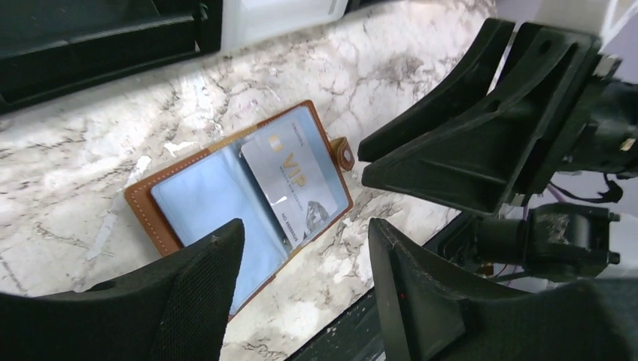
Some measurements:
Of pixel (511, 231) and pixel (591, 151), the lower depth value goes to pixel (591, 151).
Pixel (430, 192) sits 0.20 meters from the camera.
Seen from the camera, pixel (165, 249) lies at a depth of 0.19 meters.
